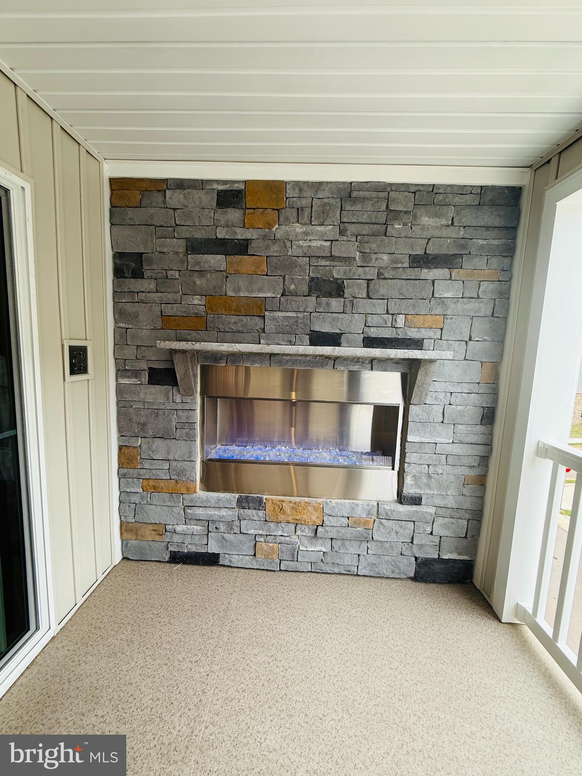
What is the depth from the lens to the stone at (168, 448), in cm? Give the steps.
Edge pixels: (141, 448), (196, 450)
True span parallel to the image plane ≈ 35.0 cm
Apparent span = √((196 − 141)² + (450 − 448)²) = 55 px
Focal length ≈ 310 px
Distance from the camera = focal length × true span / apparent span = 310 × 35.0 / 55 = 197.3 cm
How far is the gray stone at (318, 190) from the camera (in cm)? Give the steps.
Edge pixels: (286, 190), (350, 190)
True span parallel to the image plane ≈ 35.9 cm
Apparent span = 350 − 286 = 64 px
Distance from the camera = focal length × true span / apparent span = 310 × 35.9 / 64 = 173.9 cm
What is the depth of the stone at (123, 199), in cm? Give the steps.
Edge pixels: (110, 198), (140, 198)
True span parallel to the image plane ≈ 17.5 cm
Apparent span = 140 − 110 = 30 px
Distance from the camera = focal length × true span / apparent span = 310 × 17.5 / 30 = 180.8 cm
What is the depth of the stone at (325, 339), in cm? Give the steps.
Edge pixels: (309, 338), (341, 339)
True span parallel to the image plane ≈ 18.9 cm
Apparent span = √((341 − 309)² + (339 − 338)²) = 32 px
Distance from the camera = focal length × true span / apparent span = 310 × 18.9 / 32 = 183.1 cm
